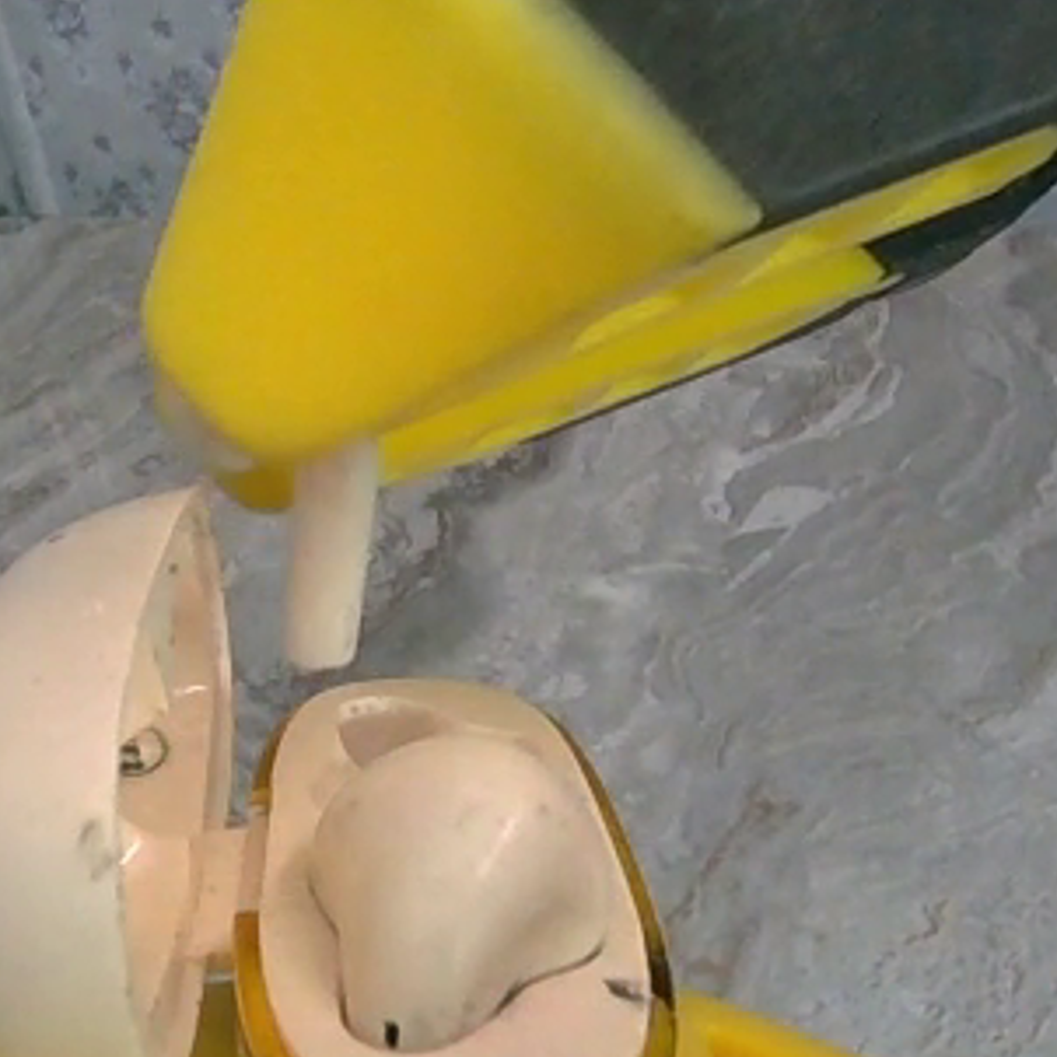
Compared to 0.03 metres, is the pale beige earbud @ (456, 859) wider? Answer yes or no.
No.
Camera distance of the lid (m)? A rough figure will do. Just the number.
0.06
